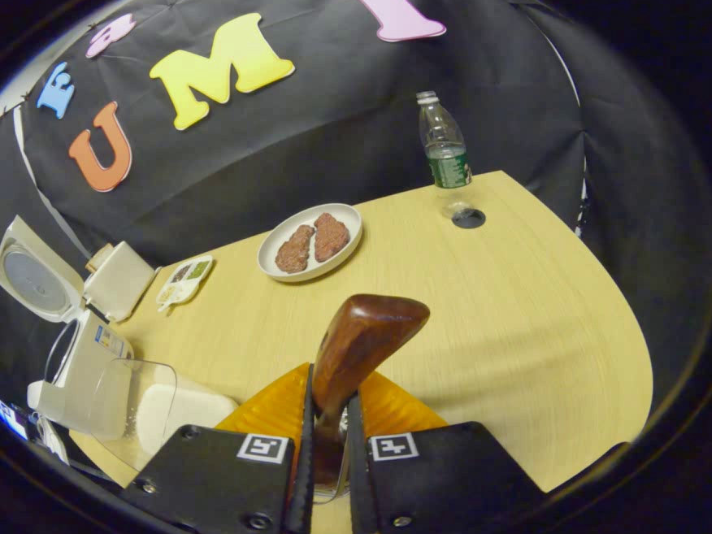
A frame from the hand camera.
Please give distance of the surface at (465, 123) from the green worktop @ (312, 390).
not visible
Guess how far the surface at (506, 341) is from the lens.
21.9 cm
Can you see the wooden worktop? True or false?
true
